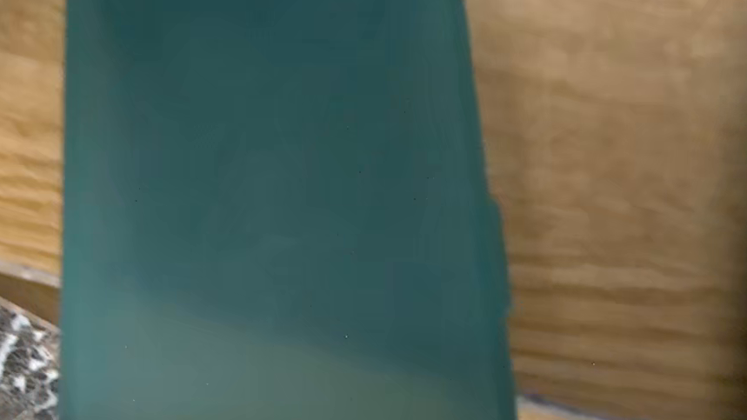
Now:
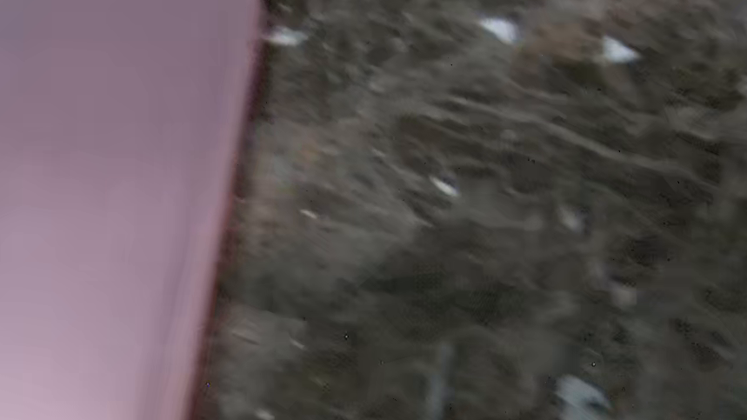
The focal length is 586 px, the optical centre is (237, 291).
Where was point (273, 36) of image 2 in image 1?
out of view
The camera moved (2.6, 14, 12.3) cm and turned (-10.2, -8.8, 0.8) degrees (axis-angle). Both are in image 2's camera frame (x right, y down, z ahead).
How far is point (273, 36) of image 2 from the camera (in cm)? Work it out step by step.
Match in image 1: out of view, so can't triangulate
Depth by eye: about 16.1 cm
